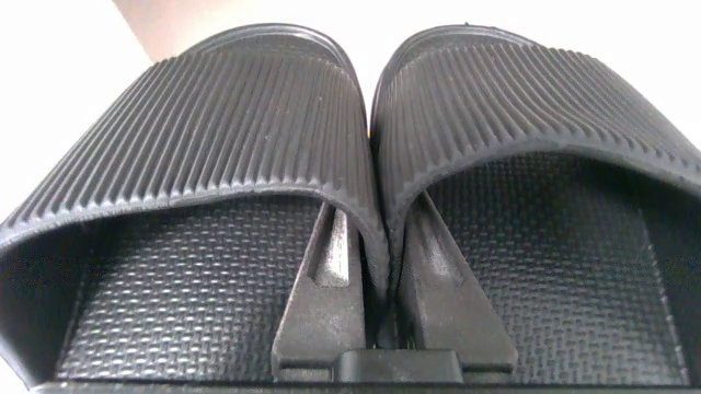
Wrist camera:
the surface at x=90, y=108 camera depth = 23.9 centimeters
